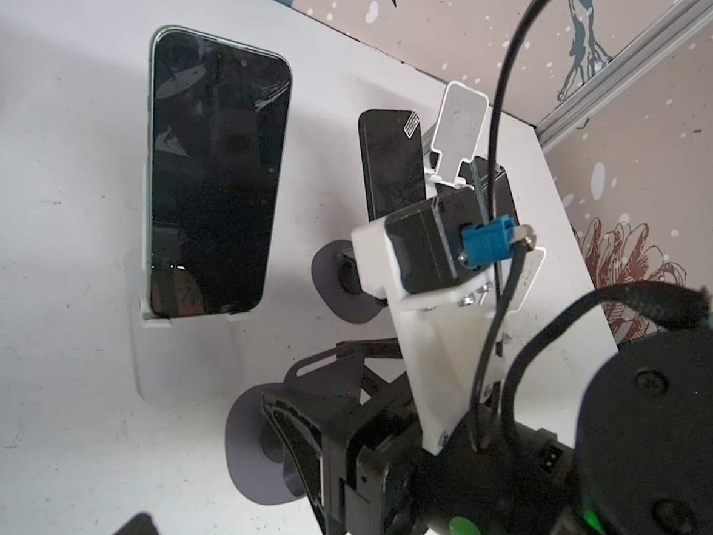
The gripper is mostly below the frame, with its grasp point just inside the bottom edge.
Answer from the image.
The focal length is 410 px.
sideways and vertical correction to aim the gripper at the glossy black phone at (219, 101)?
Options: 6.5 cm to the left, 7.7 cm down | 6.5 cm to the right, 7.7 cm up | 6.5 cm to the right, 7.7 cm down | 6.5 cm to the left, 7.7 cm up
6.5 cm to the left, 7.7 cm up
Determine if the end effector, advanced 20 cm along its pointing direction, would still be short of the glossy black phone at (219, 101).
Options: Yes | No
No
